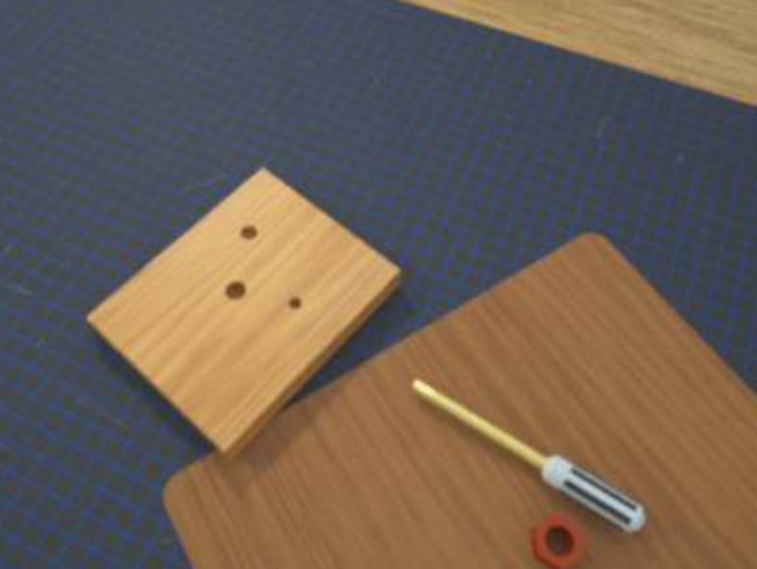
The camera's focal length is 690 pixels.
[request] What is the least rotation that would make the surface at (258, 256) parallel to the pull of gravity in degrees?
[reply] 90 deg.
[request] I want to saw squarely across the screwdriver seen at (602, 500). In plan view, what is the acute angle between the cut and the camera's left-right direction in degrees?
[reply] 60 deg.
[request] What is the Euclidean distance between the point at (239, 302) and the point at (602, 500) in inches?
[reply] 7in.
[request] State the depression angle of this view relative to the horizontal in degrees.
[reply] 62 deg.
